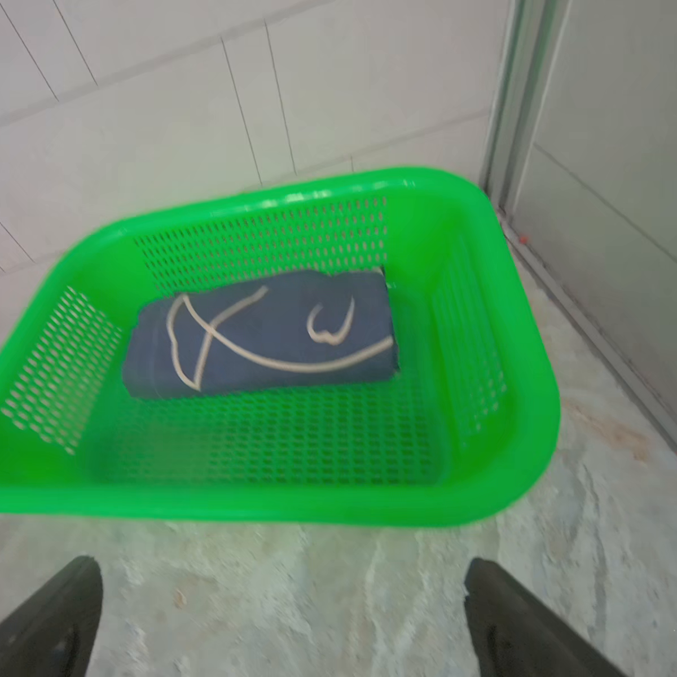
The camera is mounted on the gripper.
(1) How long does the green basket measure from end to end?
Solution: 0.384 m
(2) What's the z-distance of the green basket from the camera?
Solution: 0.201 m
